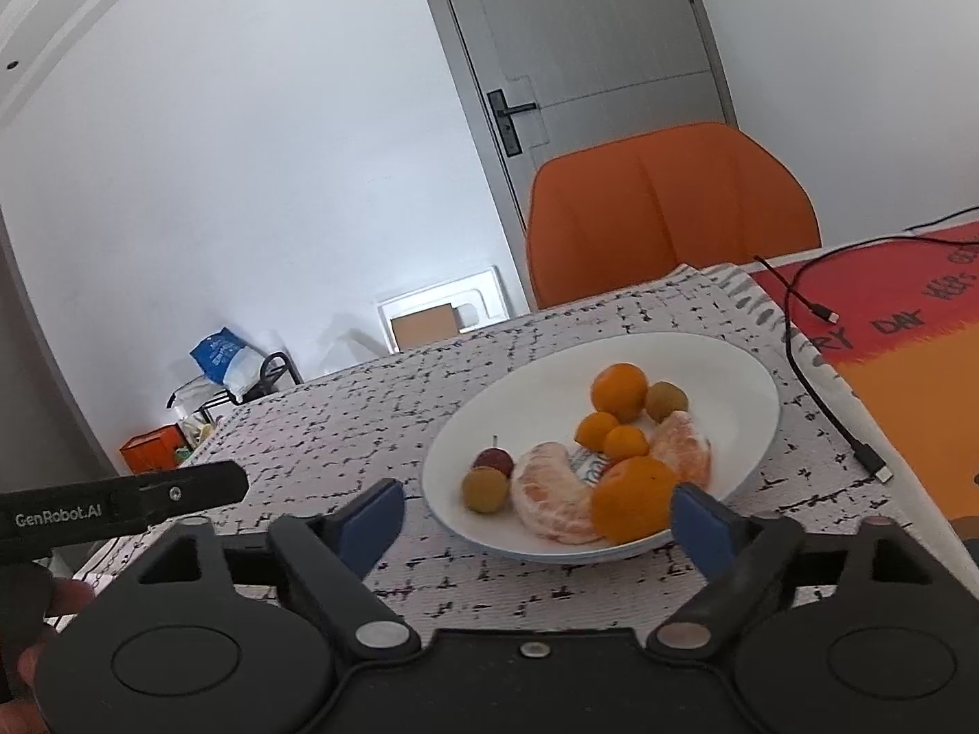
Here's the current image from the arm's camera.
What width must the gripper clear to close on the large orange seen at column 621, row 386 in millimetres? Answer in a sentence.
The large orange seen at column 621, row 386 is roughly 34 mm across.
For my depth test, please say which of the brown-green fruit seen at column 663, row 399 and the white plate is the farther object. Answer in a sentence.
Looking at the brown-green fruit seen at column 663, row 399 and the white plate, the one further back is the white plate.
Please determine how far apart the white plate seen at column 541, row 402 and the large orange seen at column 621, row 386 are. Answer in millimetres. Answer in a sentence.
The large orange seen at column 621, row 386 lies at a distance from the white plate seen at column 541, row 402 of about 63 mm.
